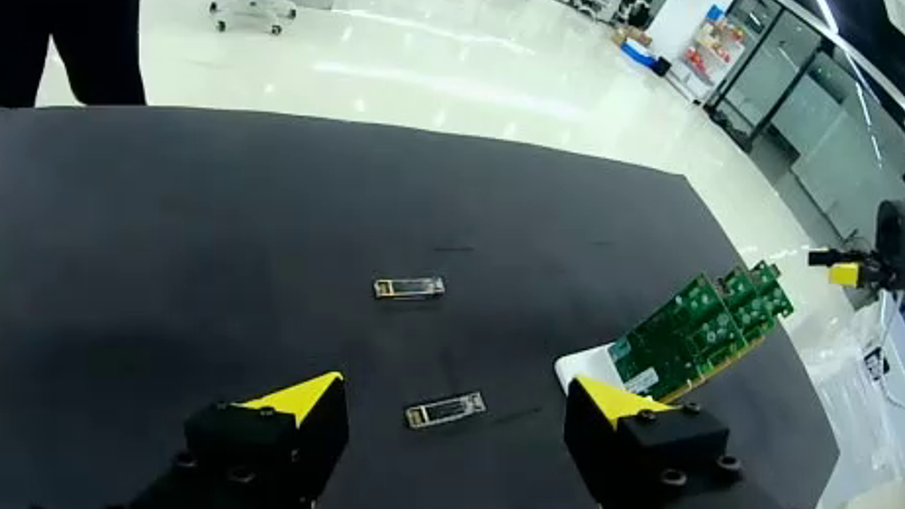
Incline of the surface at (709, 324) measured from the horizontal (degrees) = 88 degrees
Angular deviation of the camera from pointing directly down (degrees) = 45 degrees
